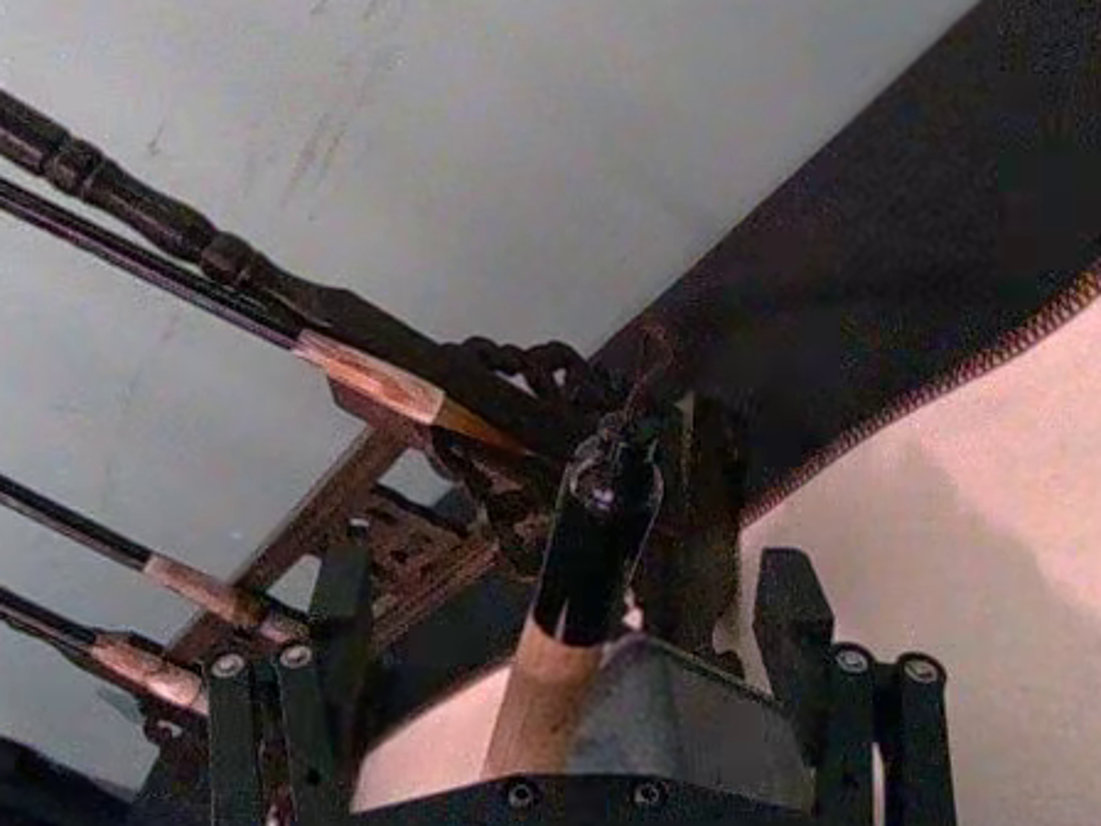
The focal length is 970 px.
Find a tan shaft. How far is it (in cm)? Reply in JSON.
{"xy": [551, 674], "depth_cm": 14.2}
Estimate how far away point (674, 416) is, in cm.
30.5
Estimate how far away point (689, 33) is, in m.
0.35
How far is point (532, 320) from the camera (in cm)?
45.8
